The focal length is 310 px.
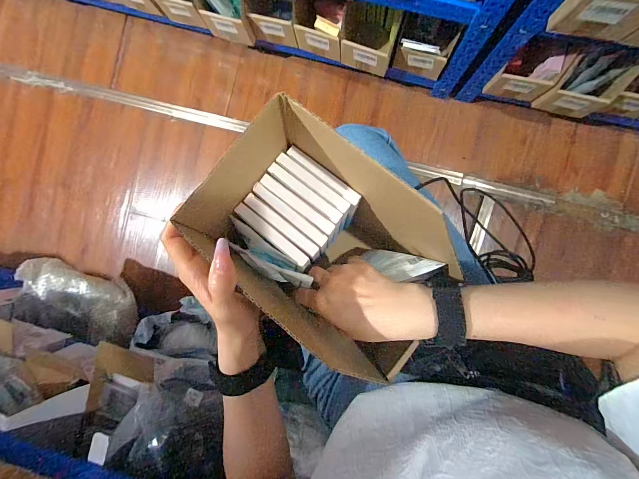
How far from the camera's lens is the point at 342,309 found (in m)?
0.297

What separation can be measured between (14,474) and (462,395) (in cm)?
57.1

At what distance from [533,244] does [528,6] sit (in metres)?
0.713

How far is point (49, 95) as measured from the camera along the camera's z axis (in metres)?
1.163

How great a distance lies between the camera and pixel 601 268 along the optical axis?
1050mm

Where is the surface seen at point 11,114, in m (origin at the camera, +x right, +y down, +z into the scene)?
(-1.171, -0.476, 1.191)

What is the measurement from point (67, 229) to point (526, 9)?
1533 mm

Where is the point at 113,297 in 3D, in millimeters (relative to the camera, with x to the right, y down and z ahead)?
(-590, 167, 895)

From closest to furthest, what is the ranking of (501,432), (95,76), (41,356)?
1. (501,432)
2. (41,356)
3. (95,76)

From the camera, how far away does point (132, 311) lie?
923 mm

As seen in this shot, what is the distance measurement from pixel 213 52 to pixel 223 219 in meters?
1.031

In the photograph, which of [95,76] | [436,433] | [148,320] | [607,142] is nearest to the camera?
[436,433]

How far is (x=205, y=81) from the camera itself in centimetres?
112.8

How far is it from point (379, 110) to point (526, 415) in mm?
1007

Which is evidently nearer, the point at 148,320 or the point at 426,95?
the point at 148,320

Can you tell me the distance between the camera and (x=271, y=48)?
3.240 feet

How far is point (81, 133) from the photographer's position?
3.783 feet

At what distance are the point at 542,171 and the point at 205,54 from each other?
121.3 centimetres

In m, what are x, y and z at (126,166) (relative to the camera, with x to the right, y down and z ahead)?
(-0.716, -0.272, 1.161)

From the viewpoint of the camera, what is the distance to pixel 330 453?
31.9 cm

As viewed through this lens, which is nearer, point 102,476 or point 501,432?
point 501,432

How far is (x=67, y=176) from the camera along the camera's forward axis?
117.7cm

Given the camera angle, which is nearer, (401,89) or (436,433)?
(436,433)
